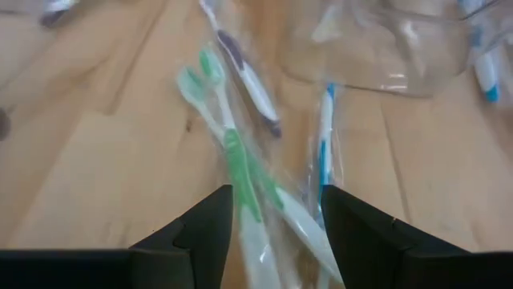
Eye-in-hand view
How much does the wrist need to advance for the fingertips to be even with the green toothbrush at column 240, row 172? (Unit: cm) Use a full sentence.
Along where the gripper points, the separation between its tips and the green toothbrush at column 240, row 172 is 5.2 centimeters.
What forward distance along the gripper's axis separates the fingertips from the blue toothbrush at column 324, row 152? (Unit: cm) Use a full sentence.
The fingertips would draw even with the blue toothbrush at column 324, row 152 after a forward move of 7.2 centimeters.
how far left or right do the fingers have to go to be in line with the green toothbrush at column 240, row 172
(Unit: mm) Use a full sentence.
To be in line with the green toothbrush at column 240, row 172, the fingertips should slide 22 millimeters to the left.
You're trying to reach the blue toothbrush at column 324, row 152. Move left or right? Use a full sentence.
To bring the tool in line with the blue toothbrush at column 324, row 152, nudge it right.
